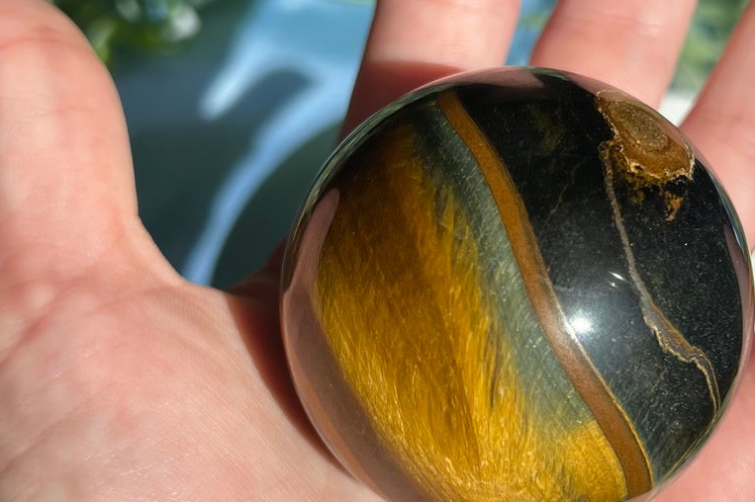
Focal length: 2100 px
<question>Looking at the tiger eye sphere @ (517, 303), how wide is it, in mm? Roughly is fine.</question>
<answer>roughly 59mm</answer>
<question>The tiger eye sphere @ (517, 303) — depth, in mm? Roughly is fine.</question>
<answer>roughly 258mm</answer>
